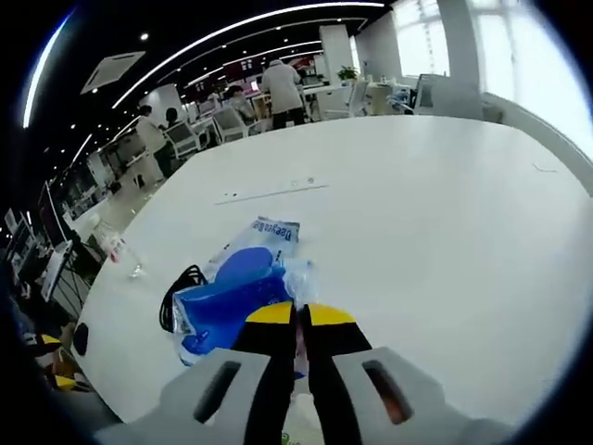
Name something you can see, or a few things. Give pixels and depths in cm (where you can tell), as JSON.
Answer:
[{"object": "clear bag", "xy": [267, 233]}, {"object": "blue pouch", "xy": [227, 299], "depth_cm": 12.8}, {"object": "table", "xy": [417, 204], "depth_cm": 31.3}, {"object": "bottle", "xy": [118, 248]}, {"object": "cable", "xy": [167, 299]}]

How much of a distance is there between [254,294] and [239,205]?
34.0 centimetres

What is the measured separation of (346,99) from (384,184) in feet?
8.435

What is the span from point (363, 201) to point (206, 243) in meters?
0.316

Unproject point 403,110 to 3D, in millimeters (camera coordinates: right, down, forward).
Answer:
(1208, -1261, 1804)

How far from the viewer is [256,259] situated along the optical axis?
0.939 feet

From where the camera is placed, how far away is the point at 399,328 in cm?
17.4

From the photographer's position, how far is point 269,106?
2.325 metres

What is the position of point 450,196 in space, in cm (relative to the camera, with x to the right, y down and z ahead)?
(30.3, -4.6, 30.8)

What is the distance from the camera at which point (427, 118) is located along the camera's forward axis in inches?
28.90

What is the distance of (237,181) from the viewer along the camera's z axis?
0.537m

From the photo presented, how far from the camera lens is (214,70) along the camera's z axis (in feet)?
12.773

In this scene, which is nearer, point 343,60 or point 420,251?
point 420,251

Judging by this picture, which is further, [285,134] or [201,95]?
[201,95]

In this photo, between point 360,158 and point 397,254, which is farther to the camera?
point 360,158

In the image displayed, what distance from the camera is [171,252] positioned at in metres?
0.359

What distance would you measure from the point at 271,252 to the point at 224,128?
2.369 meters

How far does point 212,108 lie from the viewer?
283.7 centimetres
